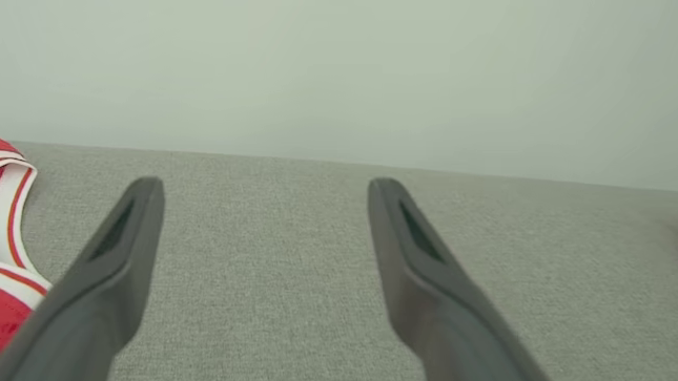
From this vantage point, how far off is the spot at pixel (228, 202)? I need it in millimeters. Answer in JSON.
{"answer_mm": 365}
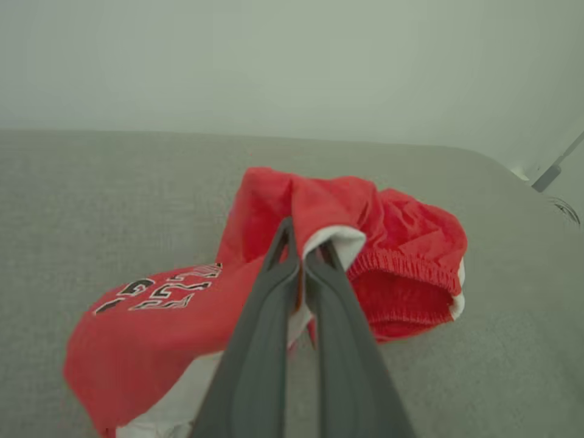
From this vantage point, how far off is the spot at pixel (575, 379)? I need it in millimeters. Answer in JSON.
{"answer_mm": 218}
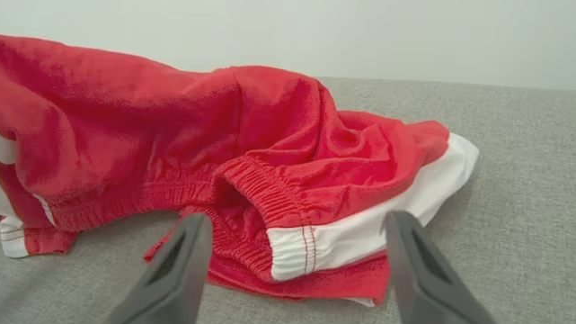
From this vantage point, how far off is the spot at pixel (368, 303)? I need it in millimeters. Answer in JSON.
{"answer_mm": 187}
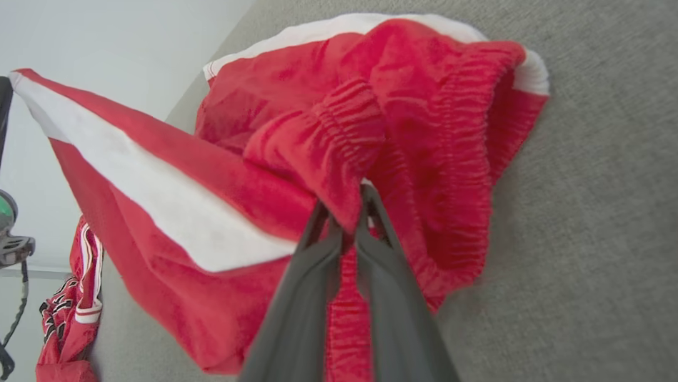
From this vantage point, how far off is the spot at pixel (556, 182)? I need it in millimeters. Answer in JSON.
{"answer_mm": 107}
